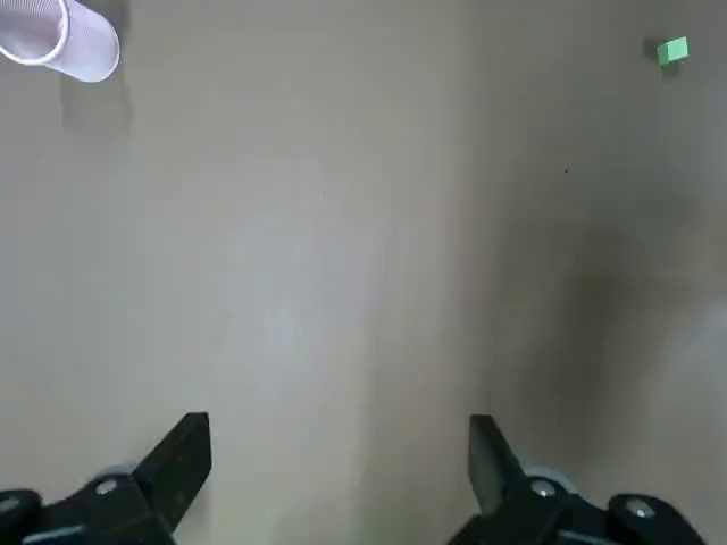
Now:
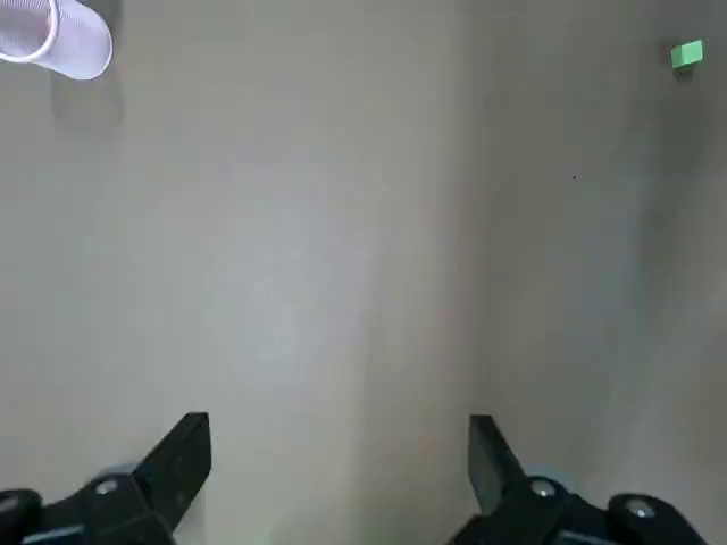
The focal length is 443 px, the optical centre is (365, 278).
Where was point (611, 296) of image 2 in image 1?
[604, 287]
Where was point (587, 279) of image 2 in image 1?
[580, 271]
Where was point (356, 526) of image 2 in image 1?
[356, 515]
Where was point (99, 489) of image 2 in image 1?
on the gripper
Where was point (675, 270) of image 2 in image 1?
[665, 261]
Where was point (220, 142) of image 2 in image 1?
[223, 140]
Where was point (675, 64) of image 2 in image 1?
[661, 61]
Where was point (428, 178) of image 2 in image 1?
[424, 173]
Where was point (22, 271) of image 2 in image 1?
[32, 267]
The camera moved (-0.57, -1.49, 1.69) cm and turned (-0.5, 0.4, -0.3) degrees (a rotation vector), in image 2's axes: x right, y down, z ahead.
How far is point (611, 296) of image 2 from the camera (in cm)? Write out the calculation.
Same point in image 1: (604, 287)
Lens distortion: small
Corrected for the turn = (604, 287) rotated by (0.5, -0.4, 0.3) degrees = (600, 284)
Parallax in y = 284 - 296 = -12 px
Pixels from centre = 284 - 278 = 6 px
Depth = (focal length × move down - pixels from centre × move ahead) / parallax = (443 × (-1.49) - 6 × 1.69) / (-12) = (-660.07 - 10.14) / (-12) = -670.21 / (-12) = 55.9 cm
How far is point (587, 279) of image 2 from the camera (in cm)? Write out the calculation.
Same point in image 1: (580, 271)
Lens distortion: small
Corrected for the turn = (580, 271) rotated by (0.5, -0.4, 0.3) degrees = (576, 268)
Parallax in x = 576 - 587 = -11 px
Pixels from centre = 576 - 365 = 211 px
Depth = (focal length × move right - pixels from centre × move ahead) / parallax = (443 × (-0.57) - 211 × 1.69) / (-11) = (-252.51 - 356.59) / (-11) = -609.1 / (-11) = 55.4 cm
